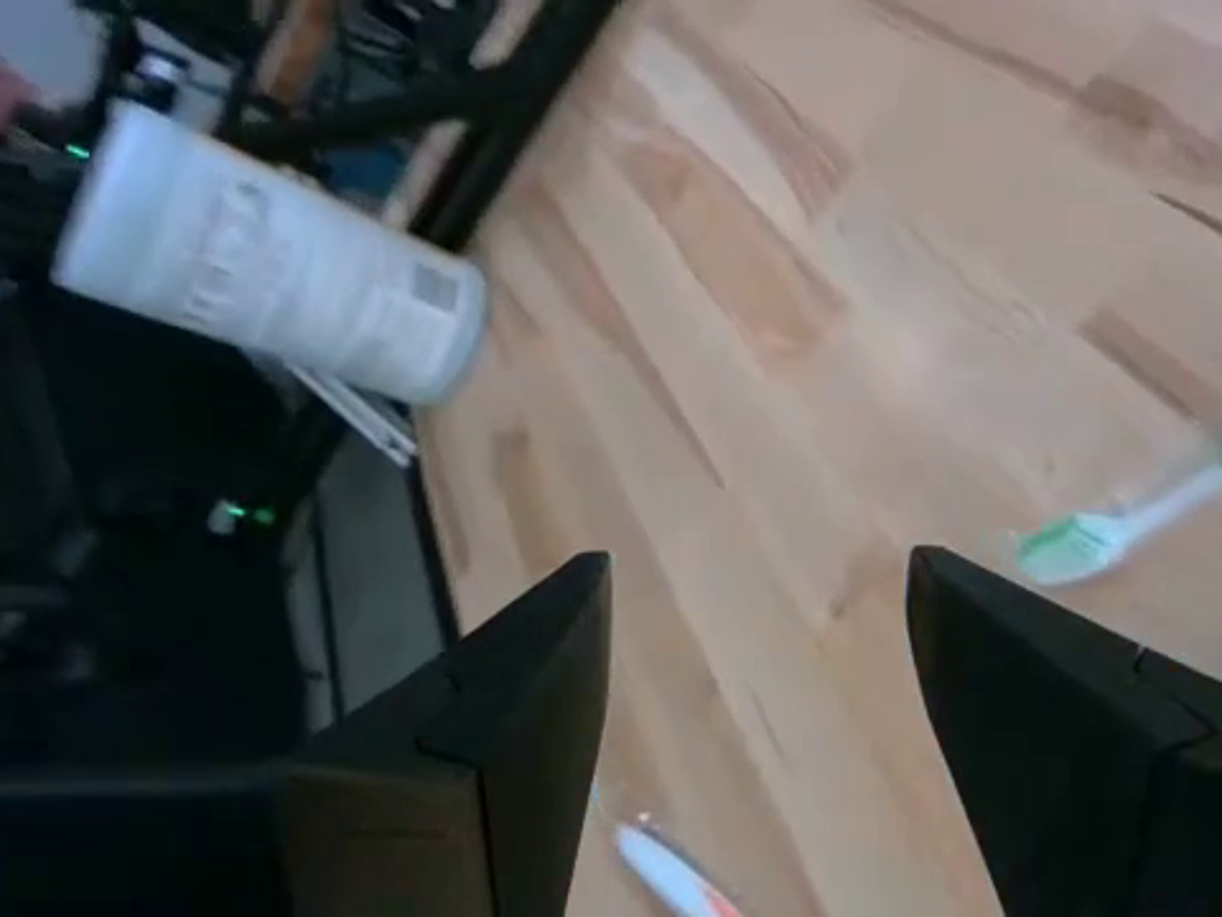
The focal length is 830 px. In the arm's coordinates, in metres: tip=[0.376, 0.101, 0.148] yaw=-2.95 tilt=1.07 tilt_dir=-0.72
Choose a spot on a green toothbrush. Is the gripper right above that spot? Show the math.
Green toothbrush: at (1075, 548)
Spot straight below the gripper: (1205, 693)
Gap right in the image ≈ -0.025 m
Gap up in the image ≈ 0.041 m
Image right, in the arm's axes = (cos(yaw), sin(yaw)) = (cos(-2.95), sin(-2.95)) = (-0.982, -0.190)
Image up, in the arm's axes = (-sin(yaw), cos(yaw)) = (0.190, -0.982)
Move = gap right × image right + gap up × image up = -0.025 × (-0.982, -0.190) + 0.041 × (0.190, -0.982) = (0.032, -0.036) m
Target = tip + move = (0.376, 0.101) + (0.032, -0.036) = (0.408, 0.065) m
Length of the move = √(0.032² + (-0.036)²) = 0.048 m
Lined up (within 0.02 m)? 0.048 ≥ 0.02, so no
